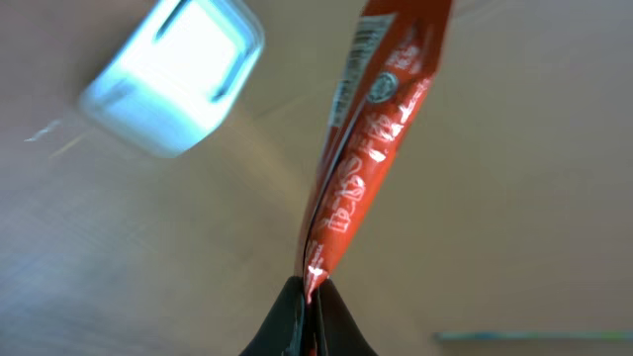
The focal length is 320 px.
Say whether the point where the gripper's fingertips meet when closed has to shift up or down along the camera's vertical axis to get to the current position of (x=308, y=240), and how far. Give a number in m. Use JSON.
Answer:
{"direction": "up", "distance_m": 0.019}

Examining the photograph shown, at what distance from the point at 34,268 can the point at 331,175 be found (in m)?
0.219

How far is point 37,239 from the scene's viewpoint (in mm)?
201

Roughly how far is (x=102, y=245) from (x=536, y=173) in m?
0.467

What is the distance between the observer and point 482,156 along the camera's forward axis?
1.312 ft

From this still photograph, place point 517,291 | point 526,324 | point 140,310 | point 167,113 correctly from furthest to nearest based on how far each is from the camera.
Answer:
point 526,324, point 517,291, point 167,113, point 140,310

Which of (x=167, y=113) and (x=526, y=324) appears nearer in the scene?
(x=167, y=113)

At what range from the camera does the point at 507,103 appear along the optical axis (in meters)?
0.348

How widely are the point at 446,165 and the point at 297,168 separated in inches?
7.95

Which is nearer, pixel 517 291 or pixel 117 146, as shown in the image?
pixel 117 146

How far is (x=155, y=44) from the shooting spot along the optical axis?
0.239 metres

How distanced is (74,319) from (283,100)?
0.302 metres

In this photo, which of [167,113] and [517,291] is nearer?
[167,113]

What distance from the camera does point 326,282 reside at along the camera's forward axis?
85 mm

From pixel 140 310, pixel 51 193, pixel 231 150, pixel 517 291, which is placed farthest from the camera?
pixel 517 291

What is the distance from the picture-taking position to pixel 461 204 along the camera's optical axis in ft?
1.511

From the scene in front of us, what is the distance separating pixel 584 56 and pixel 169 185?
1.332 feet

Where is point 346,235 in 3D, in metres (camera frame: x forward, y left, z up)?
(0.080, -0.008, -0.015)

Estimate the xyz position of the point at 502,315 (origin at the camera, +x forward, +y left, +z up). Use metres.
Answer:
(0.628, -0.374, -0.276)

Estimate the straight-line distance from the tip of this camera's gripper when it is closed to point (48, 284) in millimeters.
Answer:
199

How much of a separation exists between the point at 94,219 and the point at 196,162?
108mm

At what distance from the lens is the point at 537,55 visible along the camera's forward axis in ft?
1.017

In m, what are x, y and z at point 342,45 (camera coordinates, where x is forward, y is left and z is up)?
(0.346, -0.031, 0.141)

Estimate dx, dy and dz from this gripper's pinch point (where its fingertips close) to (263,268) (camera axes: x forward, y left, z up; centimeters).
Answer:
(25.8, 5.5, -6.6)

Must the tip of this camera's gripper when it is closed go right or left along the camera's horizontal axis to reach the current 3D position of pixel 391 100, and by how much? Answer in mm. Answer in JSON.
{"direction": "right", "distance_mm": 19}

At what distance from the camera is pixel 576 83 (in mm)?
319

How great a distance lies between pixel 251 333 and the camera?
1.033 feet
